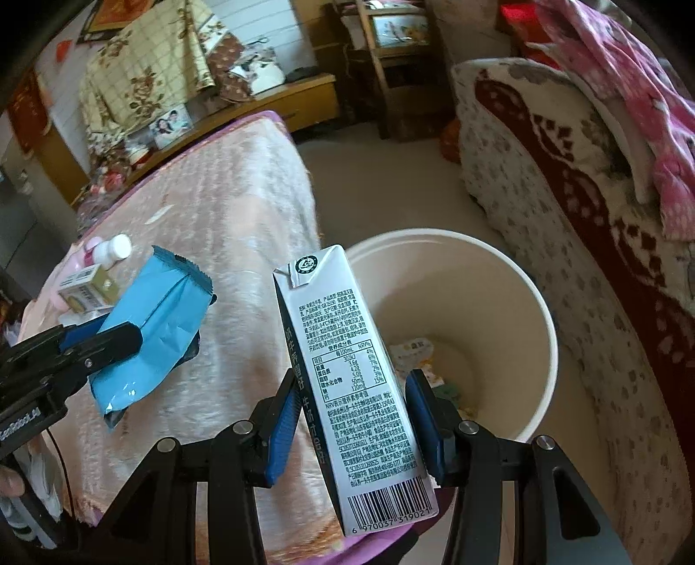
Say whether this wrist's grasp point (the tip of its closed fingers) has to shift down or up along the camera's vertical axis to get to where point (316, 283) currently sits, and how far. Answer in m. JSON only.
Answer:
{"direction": "up", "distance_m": 0.047}

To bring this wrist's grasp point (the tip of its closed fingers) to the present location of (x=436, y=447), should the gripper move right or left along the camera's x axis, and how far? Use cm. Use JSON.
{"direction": "right", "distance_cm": 2.4}

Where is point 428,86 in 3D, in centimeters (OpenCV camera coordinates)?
(40.0, -113.8, 97.8)

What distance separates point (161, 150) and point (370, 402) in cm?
186.2

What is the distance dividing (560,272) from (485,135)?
414mm

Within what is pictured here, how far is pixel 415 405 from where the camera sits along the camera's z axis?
0.295 feet

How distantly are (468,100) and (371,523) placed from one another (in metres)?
0.87

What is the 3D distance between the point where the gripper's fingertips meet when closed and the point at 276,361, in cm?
9.3

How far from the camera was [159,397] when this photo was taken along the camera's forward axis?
0.17 meters

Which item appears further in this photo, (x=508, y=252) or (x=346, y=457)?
(x=508, y=252)

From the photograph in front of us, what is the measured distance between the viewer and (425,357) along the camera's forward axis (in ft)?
1.46

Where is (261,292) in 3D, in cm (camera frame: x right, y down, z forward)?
(-7.6, -1.4, 22.3)

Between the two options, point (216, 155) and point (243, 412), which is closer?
point (243, 412)

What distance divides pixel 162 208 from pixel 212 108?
1.47 meters

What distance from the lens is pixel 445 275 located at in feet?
1.16

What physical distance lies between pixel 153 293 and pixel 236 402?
0.09 meters

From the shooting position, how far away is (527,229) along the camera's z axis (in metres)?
0.55

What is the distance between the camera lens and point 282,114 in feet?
3.79

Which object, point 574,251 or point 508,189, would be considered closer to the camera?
point 574,251

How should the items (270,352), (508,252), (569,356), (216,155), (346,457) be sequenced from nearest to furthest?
(346,457) → (270,352) → (216,155) → (569,356) → (508,252)

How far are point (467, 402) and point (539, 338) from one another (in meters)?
0.23

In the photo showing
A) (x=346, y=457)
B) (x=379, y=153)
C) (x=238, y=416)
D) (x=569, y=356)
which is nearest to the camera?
(x=346, y=457)

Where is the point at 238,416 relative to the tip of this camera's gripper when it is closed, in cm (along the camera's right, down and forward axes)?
(-7.0, 3.0, 1.8)

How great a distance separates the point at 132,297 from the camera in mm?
121

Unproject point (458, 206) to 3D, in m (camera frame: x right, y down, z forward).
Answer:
(0.390, -0.370, 0.864)

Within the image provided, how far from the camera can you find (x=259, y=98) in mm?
1081

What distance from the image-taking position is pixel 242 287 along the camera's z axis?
207 mm
